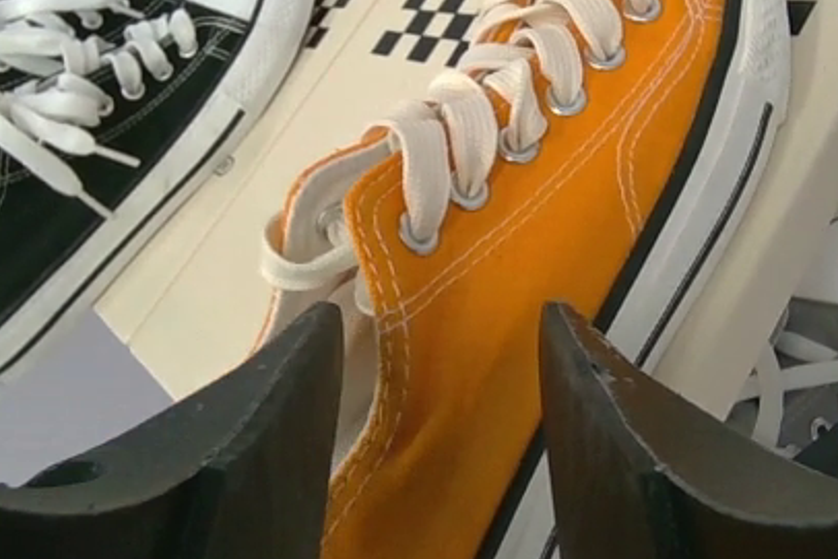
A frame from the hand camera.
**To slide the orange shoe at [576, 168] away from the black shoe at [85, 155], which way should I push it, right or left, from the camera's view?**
Right.

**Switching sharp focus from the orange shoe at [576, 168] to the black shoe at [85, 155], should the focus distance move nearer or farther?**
Farther.

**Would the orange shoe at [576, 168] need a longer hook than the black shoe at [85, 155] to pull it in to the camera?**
No.

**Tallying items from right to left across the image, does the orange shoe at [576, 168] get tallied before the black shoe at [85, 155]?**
Yes.

